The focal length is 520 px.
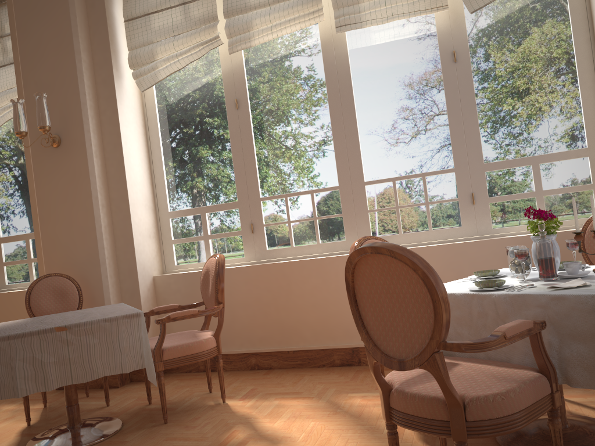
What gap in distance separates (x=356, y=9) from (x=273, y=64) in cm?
77

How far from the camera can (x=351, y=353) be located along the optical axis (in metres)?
3.71

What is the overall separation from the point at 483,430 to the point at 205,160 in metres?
3.18

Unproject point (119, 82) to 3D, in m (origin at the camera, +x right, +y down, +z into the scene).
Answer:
(-1.41, -1.17, 4.10)

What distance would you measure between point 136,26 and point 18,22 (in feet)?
3.10

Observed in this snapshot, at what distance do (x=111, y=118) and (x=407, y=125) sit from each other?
229 centimetres

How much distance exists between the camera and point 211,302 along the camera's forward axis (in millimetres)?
3321

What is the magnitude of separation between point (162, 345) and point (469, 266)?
2026 millimetres

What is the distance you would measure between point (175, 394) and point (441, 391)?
2389 mm

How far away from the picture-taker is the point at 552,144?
3411 mm

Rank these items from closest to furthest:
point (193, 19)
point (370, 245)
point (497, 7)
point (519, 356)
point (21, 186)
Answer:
point (370, 245) → point (519, 356) → point (497, 7) → point (193, 19) → point (21, 186)

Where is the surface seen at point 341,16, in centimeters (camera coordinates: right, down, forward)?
(31, -150, 362)

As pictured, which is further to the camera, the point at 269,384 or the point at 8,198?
the point at 8,198

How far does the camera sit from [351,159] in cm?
382

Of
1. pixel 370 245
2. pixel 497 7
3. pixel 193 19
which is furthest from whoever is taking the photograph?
pixel 193 19

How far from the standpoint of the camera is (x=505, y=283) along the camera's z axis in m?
2.14

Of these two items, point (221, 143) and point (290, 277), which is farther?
point (221, 143)

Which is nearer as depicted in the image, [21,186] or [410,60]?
[410,60]

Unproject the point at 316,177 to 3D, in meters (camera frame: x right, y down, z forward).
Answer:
(0.15, -0.39, 3.92)

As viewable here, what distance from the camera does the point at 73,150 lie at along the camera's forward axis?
3988 mm

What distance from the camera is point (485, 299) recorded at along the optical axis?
194 centimetres

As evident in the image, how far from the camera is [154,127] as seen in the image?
4330 mm

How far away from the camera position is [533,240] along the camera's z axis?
2.19 m
